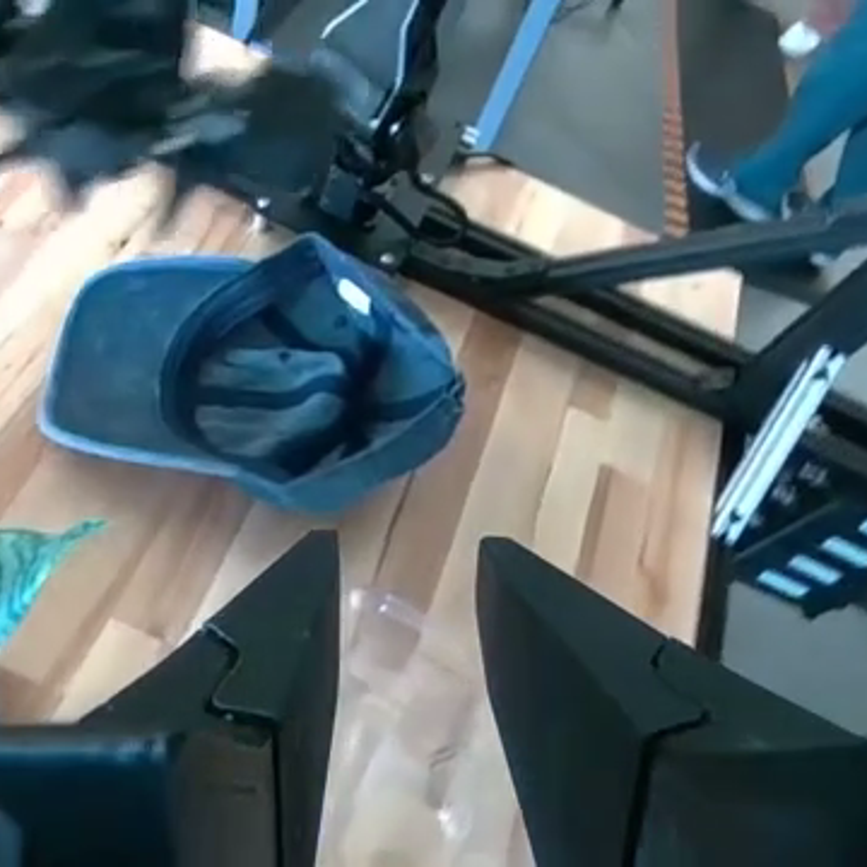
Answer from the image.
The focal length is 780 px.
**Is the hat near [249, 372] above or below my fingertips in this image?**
Above

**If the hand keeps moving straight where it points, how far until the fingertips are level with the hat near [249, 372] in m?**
0.356

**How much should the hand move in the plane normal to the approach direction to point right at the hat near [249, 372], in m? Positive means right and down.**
(-0.074, 0.066)

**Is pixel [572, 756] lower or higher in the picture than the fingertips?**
Lower

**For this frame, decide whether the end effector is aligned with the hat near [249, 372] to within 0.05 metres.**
No

